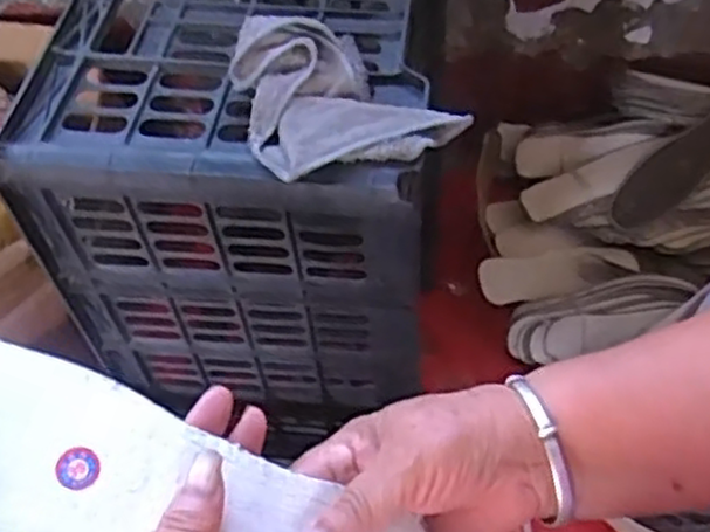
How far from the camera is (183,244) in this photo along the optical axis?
584 millimetres

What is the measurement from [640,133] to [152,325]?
2.071 feet

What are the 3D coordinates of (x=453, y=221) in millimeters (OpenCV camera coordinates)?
(121, -55, 1003)

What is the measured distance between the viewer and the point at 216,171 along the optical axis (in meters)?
0.499

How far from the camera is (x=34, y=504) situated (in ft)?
0.997

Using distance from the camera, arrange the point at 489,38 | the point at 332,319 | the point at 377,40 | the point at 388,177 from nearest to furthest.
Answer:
the point at 388,177 < the point at 377,40 < the point at 332,319 < the point at 489,38

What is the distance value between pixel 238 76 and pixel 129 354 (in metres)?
0.302

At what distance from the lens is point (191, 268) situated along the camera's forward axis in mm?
603

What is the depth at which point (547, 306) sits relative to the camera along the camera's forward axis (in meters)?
0.923

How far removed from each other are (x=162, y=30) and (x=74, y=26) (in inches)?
2.55

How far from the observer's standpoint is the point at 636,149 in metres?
0.986

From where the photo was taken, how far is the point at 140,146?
0.522 metres

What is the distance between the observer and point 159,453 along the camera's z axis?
0.329 meters

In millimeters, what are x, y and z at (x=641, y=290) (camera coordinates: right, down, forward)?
(321, 27, 915)

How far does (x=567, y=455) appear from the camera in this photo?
35.5cm

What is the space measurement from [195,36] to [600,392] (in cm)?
38.9

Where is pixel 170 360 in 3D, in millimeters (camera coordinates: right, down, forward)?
(-160, 81, 729)

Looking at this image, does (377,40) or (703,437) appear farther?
(377,40)

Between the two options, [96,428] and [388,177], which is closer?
[96,428]

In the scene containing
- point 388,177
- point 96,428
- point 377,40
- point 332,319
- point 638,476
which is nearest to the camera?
point 96,428

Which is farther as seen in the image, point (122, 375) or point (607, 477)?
point (122, 375)

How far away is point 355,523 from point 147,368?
0.450 metres

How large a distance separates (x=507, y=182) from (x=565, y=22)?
8.81 inches
